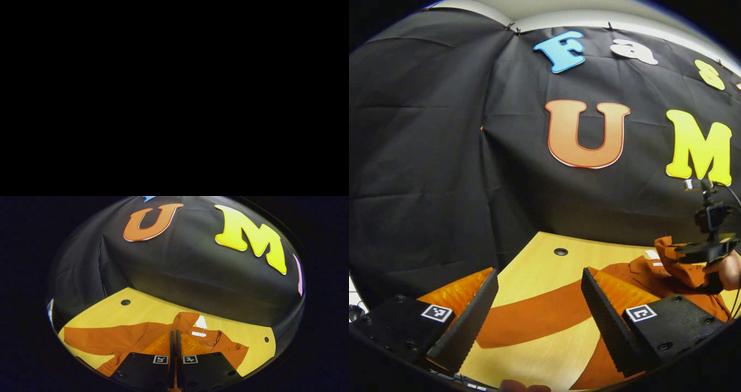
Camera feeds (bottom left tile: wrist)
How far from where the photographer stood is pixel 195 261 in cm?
28.7

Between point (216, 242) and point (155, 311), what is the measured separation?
0.415 metres

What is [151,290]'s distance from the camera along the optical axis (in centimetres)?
47.4

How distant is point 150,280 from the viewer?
41.9cm

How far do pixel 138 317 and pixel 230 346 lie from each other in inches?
15.79

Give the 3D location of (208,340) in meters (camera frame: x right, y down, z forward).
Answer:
(0.124, 0.188, 0.271)

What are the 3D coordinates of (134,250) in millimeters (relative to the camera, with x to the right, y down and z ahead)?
(-202, -254, 345)

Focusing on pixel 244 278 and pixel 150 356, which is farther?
pixel 244 278

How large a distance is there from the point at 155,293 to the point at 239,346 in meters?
0.507

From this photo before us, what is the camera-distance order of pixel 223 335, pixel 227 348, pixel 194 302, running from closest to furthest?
1. pixel 227 348
2. pixel 223 335
3. pixel 194 302

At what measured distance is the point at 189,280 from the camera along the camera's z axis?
13.27 inches

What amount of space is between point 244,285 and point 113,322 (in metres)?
0.549

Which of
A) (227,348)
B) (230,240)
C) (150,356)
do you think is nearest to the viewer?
(150,356)

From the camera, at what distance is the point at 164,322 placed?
1.137ft

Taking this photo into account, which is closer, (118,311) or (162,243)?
(162,243)

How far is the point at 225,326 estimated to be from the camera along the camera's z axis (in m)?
0.342

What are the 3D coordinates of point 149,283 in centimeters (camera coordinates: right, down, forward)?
(-13.1, -7.5, 43.8)

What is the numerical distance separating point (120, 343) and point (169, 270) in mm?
364

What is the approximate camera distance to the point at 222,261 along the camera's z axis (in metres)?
0.247

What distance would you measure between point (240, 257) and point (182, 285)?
266mm

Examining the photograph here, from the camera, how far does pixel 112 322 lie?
281 mm

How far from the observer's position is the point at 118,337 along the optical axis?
0.230 meters

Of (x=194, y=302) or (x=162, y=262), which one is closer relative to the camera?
(x=162, y=262)
